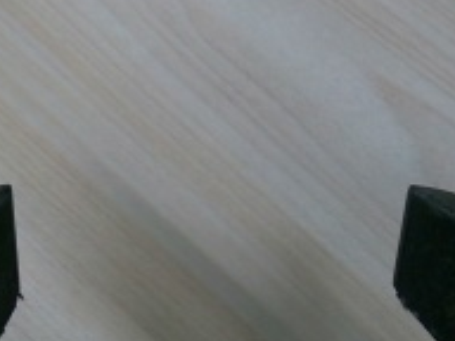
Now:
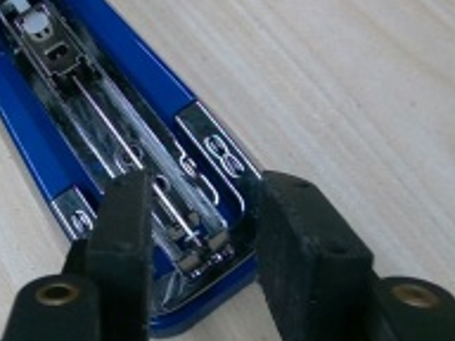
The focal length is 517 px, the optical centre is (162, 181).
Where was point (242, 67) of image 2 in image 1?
out of view
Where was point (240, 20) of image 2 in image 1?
out of view
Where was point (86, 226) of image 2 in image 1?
out of view
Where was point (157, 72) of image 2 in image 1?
out of view
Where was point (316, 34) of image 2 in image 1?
out of view
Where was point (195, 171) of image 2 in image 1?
out of view
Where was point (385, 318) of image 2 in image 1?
on the gripper
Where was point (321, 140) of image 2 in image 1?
out of view
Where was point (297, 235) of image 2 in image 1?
on the gripper
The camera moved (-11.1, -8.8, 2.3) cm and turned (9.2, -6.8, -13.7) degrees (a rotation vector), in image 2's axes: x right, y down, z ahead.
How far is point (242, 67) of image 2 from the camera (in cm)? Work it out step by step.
In image 1: out of view, so can't triangulate
Depth: about 17.2 cm
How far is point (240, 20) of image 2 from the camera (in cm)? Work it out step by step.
In image 1: out of view, so can't triangulate
Depth: about 17.8 cm
